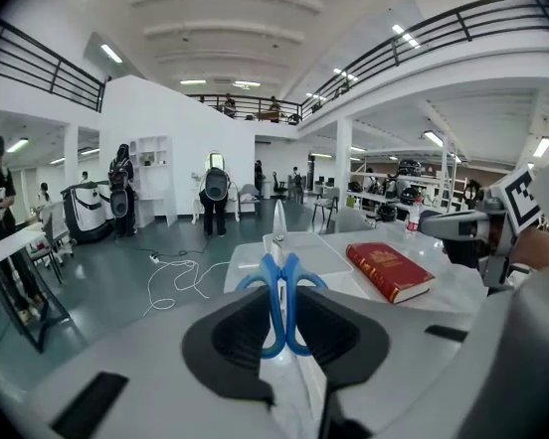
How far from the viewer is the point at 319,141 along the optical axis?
4.79 metres

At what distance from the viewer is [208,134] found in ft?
9.50

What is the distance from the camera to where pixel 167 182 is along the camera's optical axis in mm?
2854

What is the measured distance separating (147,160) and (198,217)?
1.71 m

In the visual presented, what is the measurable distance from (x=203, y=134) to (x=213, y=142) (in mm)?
283

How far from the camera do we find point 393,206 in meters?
2.15

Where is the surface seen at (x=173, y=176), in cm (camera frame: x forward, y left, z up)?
(291.1, 222.8, 93.7)

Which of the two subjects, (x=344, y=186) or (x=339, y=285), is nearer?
(x=339, y=285)

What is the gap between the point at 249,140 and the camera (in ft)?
10.59

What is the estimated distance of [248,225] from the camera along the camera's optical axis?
3031mm

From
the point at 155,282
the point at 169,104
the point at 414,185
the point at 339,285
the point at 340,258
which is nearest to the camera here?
the point at 339,285

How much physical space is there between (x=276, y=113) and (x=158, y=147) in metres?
3.79

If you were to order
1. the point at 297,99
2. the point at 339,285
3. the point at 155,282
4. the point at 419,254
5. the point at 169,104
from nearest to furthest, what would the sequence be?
the point at 339,285
the point at 419,254
the point at 155,282
the point at 169,104
the point at 297,99

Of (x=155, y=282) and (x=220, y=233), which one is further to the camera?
(x=220, y=233)

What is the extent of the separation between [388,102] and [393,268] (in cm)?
276.2

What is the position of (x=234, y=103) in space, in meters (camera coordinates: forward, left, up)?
(4.041, 1.335, 3.720)

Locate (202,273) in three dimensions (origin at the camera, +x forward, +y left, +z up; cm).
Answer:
(153.4, 79.5, -59.9)

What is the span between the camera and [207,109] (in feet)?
8.86

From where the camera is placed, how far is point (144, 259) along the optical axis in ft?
5.33

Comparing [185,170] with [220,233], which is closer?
[220,233]

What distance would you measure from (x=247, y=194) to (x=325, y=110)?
2.78 metres

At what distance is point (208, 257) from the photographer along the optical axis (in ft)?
6.06

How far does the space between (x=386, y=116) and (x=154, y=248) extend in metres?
5.14
